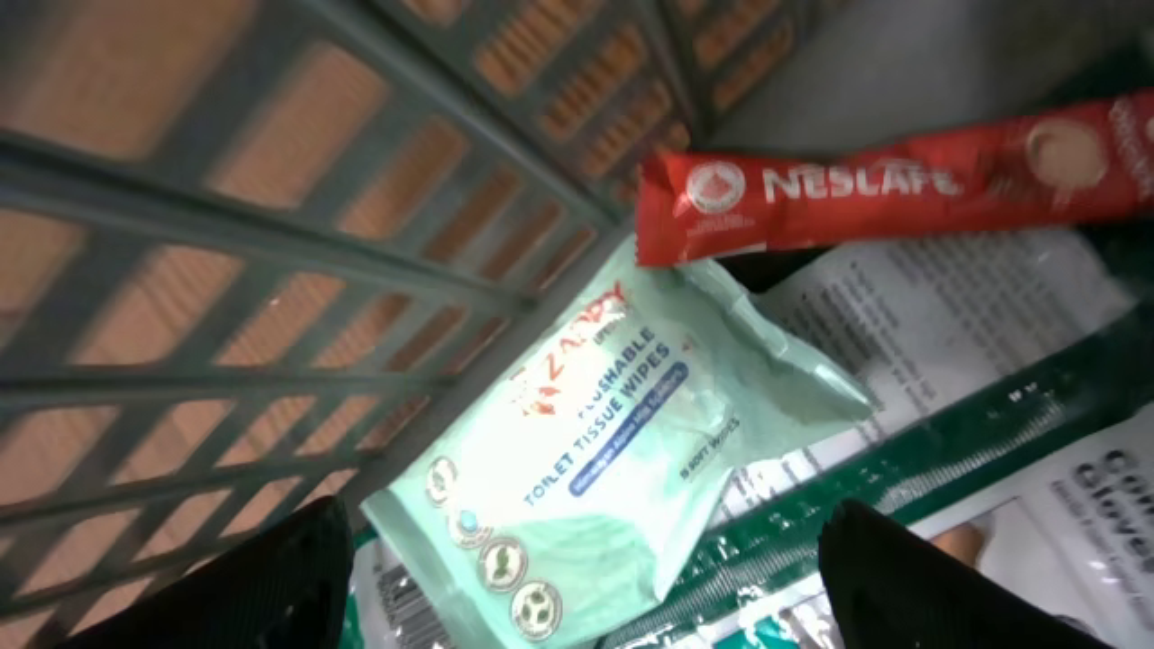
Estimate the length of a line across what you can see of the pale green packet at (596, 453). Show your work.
Real size ≈ 6.7 cm
Edges: (511, 368), (691, 548)
Apparent size = sqrt((691 - 511)^2 + (548 - 368)^2) = 255 px
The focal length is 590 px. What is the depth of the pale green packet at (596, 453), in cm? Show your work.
Depth = focal length * real size / apparent size = 590 * 6.7 / 255 = 15.5 cm
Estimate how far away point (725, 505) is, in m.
0.16
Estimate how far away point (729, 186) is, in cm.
14.3
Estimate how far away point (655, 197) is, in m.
0.14
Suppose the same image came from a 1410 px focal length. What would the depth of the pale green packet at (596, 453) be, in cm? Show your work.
Depth = focal length * real size / apparent size = 1410 * 6.7 / 255 = 37.0 cm
